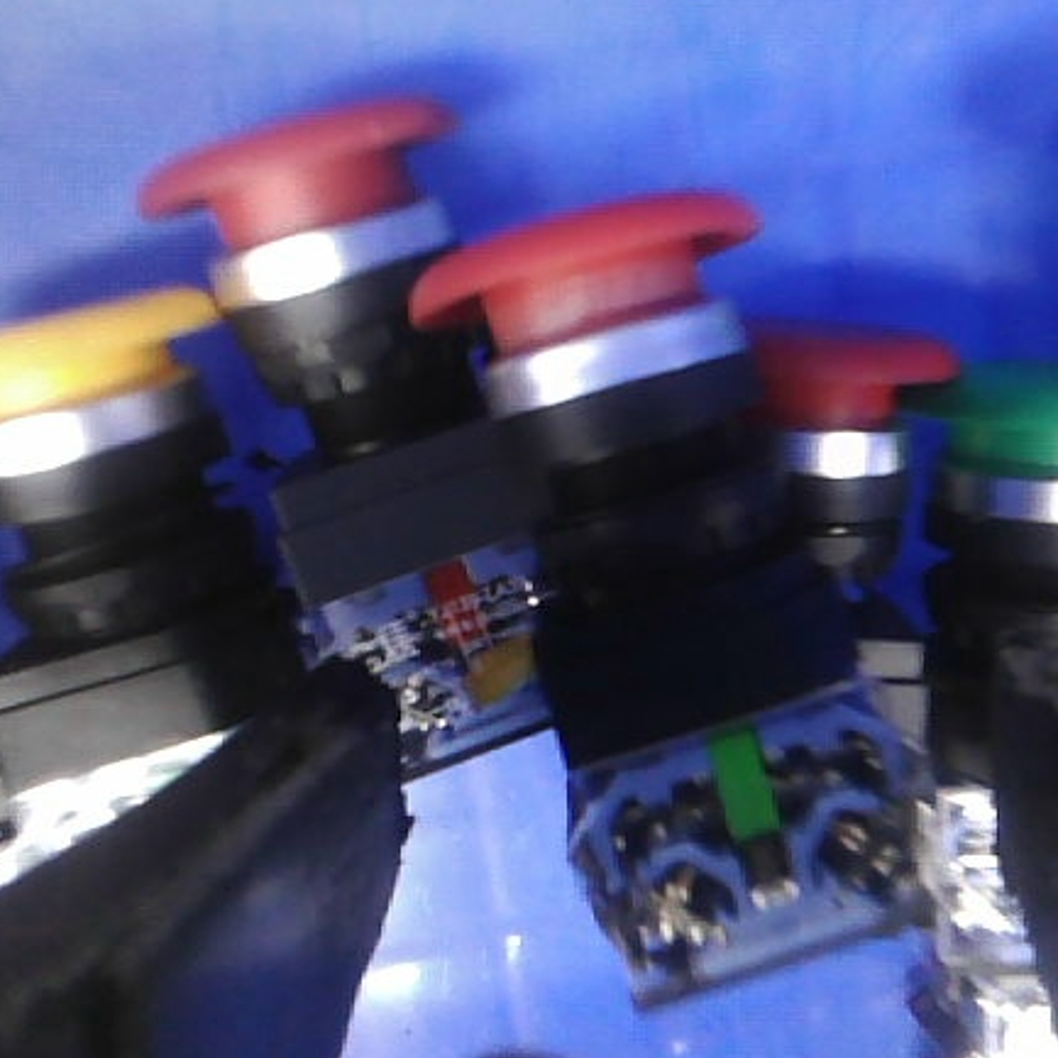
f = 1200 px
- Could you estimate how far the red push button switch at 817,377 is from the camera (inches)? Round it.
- 6 inches
